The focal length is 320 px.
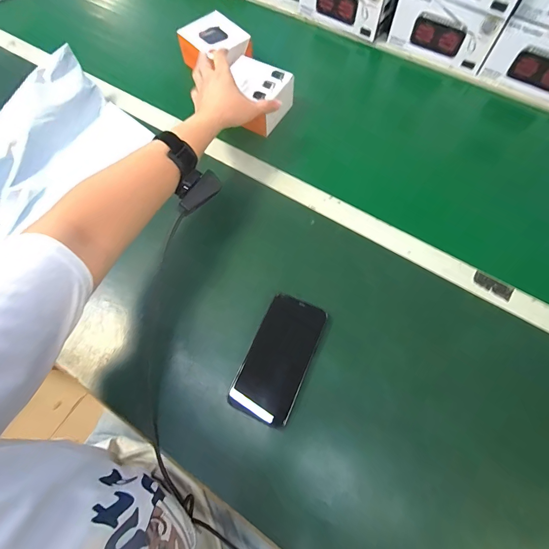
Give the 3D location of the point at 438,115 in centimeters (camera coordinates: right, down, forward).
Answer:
(37.2, -36.2, 72.8)

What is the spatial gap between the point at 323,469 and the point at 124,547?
0.696ft

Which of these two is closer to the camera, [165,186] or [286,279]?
[165,186]

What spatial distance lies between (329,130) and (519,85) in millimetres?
410

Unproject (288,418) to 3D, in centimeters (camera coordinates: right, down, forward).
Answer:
(1.6, 17.5, 38.9)

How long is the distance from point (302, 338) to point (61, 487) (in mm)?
278

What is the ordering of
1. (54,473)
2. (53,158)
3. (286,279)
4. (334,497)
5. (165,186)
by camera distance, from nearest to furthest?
(54,473)
(334,497)
(165,186)
(286,279)
(53,158)

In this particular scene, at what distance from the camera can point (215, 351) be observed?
0.434m

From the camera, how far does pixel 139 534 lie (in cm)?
26.2

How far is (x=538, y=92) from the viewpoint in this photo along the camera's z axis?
59.1 cm

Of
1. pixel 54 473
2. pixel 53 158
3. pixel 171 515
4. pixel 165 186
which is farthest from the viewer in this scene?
pixel 53 158

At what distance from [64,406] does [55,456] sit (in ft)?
3.363

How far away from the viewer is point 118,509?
248mm

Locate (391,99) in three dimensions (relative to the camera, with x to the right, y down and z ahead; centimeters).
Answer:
(27.5, -41.0, 75.3)

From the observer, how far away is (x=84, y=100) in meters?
0.572

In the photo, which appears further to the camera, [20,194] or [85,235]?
[20,194]

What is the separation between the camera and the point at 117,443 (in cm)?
49.0

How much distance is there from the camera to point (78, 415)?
1.065 m

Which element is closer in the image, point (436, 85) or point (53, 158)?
point (53, 158)

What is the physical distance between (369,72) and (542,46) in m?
0.309

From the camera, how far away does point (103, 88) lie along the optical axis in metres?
0.622

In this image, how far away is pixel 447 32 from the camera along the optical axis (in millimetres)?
600

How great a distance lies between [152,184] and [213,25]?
1.441 ft
